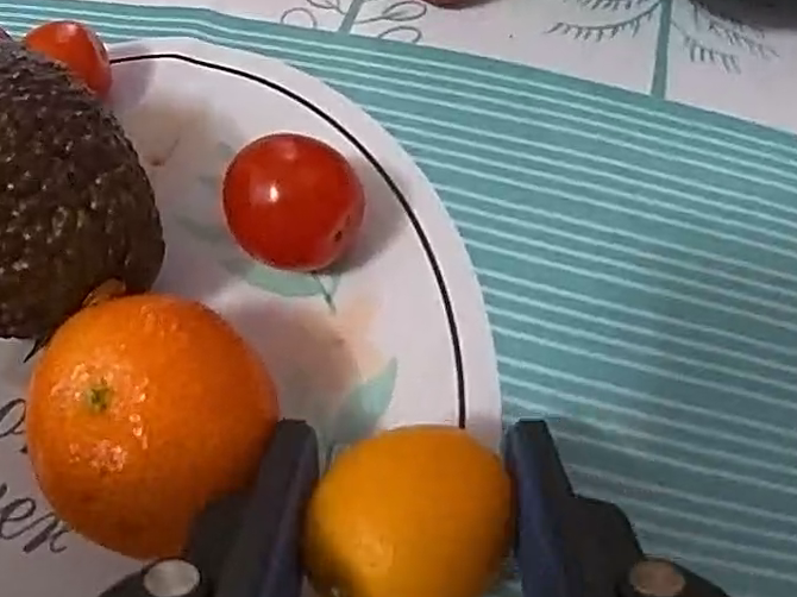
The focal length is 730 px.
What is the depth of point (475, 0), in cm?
18.4
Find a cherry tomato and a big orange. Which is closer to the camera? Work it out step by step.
Cherry tomato: at (294, 200), depth ≈ 13.5 cm
Big orange: at (149, 420), depth ≈ 10.3 cm
Comparison: 10.3 < 13.5
Answer: big orange
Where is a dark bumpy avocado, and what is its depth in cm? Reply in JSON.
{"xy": [0, 188], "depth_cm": 11.3}
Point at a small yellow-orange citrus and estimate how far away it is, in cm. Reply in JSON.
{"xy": [407, 526], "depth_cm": 9.7}
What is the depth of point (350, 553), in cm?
9.7
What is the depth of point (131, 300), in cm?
11.8
